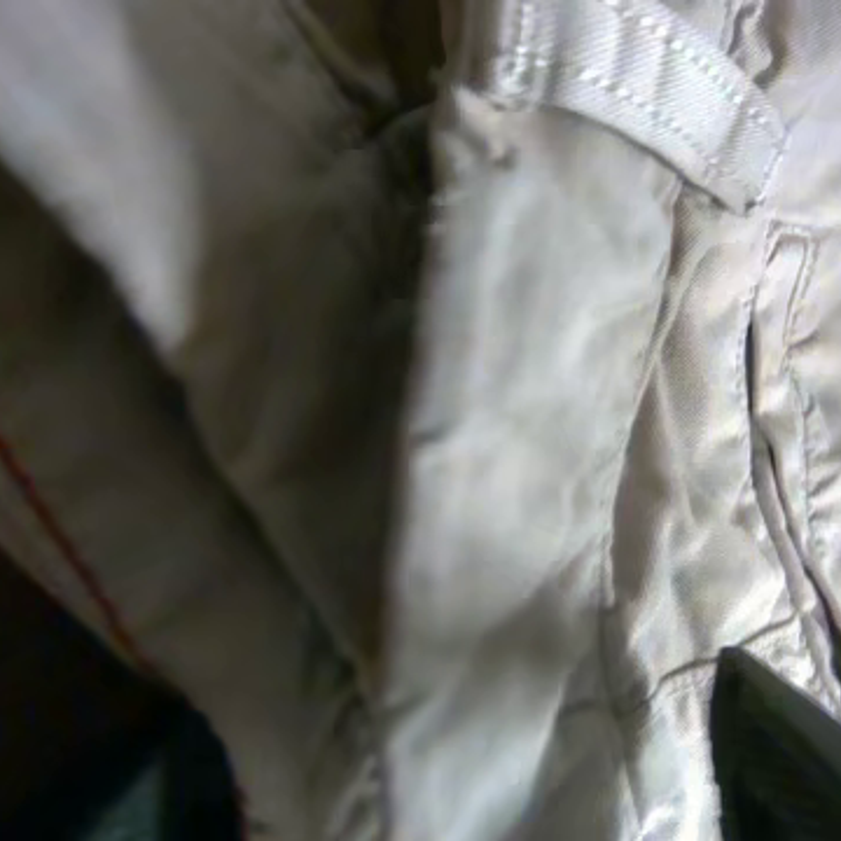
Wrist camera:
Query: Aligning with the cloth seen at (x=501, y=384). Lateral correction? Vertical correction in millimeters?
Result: The offset is 3 mm to the right and 36 mm up.
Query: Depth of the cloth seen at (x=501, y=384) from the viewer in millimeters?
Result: About 93 mm from the camera.
